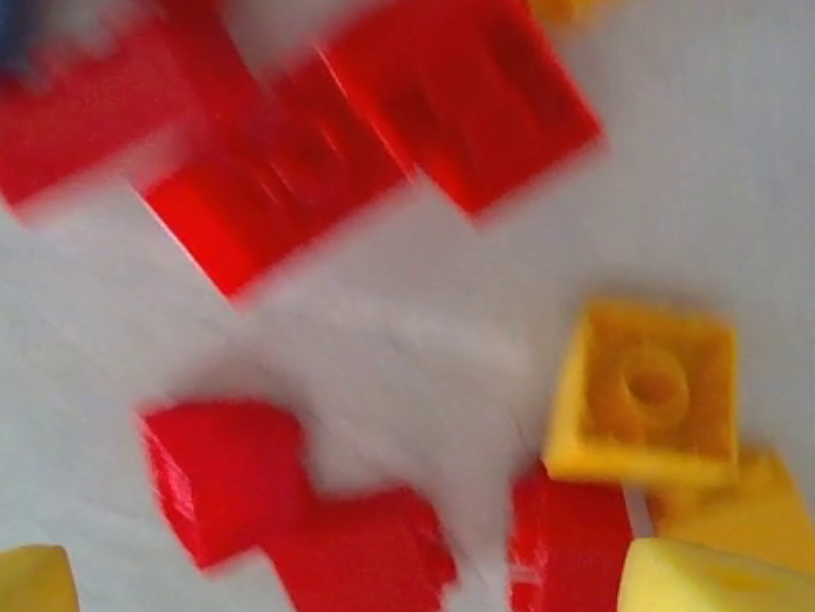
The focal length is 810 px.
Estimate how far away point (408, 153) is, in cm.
15.0
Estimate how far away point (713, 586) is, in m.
0.076
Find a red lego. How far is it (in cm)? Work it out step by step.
Pixel: (449, 66)
Edge pixels: (391, 147), (539, 29)
Size in the image = √((539 - 391)² + (147 - 29)²) = 189 px
True size ≈ 3.3 cm
Depth = focal length · true size / size in the image = 810 · 3.3 / 189 = 14.1 cm
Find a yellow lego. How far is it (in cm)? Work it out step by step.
Pixel: (645, 396)
Edge pixels: (639, 482), (654, 307)
Size in the image = √((654 - 639)² + (482 - 307)²) = 176 px
True size ≈ 3.6 cm
Depth = focal length · true size / size in the image = 810 · 3.6 / 176 = 16.6 cm
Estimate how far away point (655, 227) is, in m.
0.170
